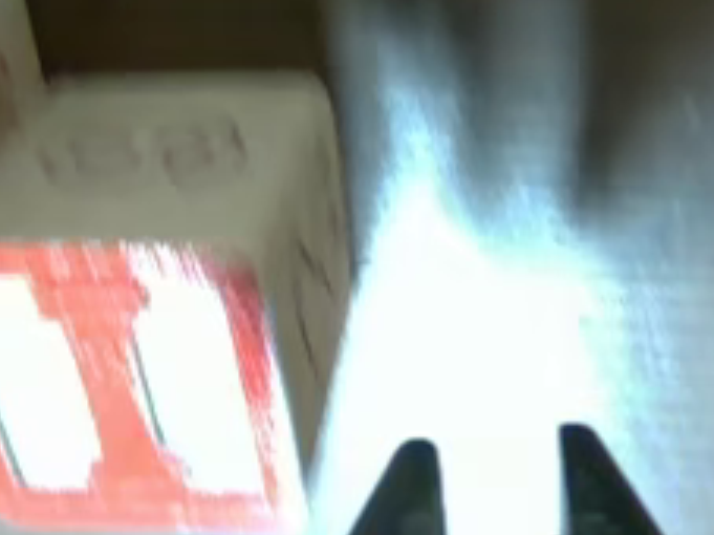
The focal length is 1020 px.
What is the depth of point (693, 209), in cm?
10.8
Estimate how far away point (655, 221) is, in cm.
10.9
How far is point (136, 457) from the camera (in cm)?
8.6
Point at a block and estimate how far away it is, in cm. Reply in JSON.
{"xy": [133, 272], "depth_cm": 7.7}
